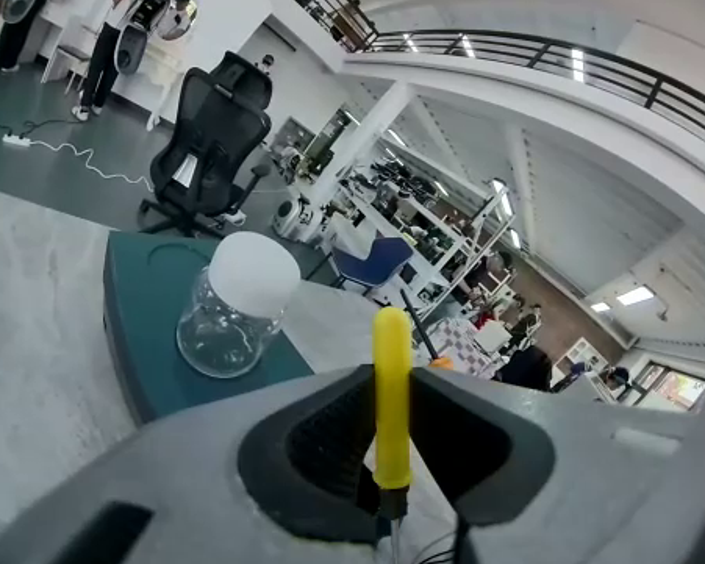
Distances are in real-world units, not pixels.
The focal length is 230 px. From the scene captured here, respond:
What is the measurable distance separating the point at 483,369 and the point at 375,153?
3.03 metres

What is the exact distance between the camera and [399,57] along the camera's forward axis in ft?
7.97

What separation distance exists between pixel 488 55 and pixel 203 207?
11.744 feet

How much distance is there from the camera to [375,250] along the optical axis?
81.40 inches

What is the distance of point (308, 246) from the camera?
2.72 meters

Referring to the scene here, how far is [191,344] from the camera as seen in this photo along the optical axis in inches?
6.55

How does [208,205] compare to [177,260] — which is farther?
[208,205]

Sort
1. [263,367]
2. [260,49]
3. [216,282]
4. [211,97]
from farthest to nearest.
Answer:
1. [260,49]
2. [211,97]
3. [263,367]
4. [216,282]

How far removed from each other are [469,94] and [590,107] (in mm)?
1184

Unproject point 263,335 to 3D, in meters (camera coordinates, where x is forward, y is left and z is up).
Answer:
(0.178, 0.068, -0.041)

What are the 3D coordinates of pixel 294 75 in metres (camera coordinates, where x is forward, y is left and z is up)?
(4.028, 1.439, 4.411)

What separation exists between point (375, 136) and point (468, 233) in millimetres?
1985

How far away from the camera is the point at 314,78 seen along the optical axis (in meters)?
4.24

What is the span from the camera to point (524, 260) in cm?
429.8

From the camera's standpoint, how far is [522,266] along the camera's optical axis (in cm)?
430.0

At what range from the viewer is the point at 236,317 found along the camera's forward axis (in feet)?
0.51

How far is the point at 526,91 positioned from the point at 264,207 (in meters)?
3.10

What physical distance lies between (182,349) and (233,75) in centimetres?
117.6

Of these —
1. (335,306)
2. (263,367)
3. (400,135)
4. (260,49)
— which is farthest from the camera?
(400,135)

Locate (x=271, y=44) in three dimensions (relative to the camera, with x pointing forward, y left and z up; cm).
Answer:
(332.3, 186.1, 464.4)

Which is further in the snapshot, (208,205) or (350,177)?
(350,177)

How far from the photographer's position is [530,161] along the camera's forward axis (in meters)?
2.32

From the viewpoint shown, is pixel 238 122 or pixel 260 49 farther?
pixel 260 49
